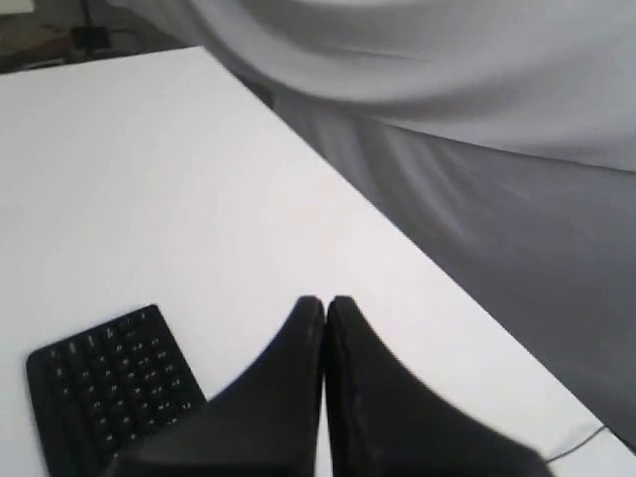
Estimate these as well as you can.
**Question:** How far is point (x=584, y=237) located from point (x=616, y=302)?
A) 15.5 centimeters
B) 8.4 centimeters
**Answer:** A) 15.5 centimeters

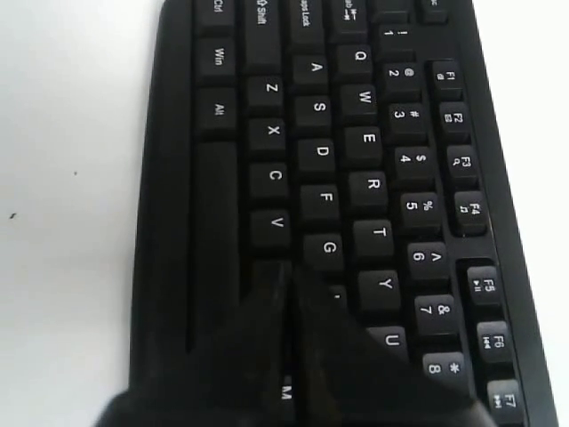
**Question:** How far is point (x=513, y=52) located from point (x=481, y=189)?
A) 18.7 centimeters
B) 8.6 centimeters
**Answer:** B) 8.6 centimeters

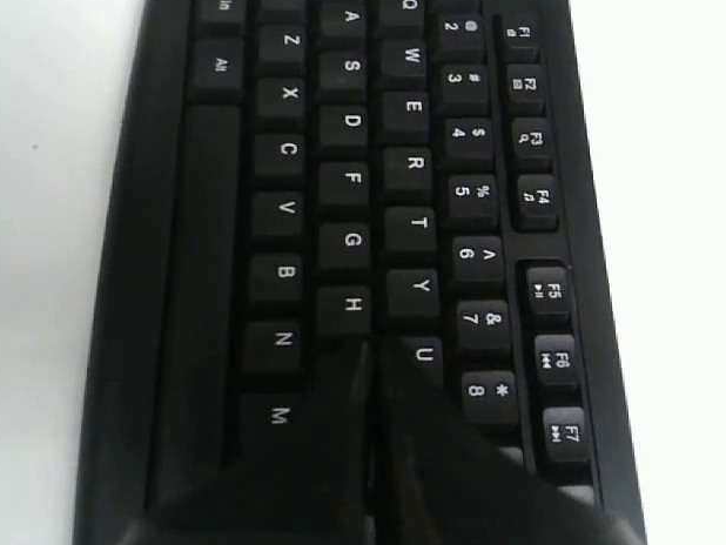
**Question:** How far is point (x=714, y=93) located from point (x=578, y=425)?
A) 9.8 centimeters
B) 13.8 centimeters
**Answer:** B) 13.8 centimeters

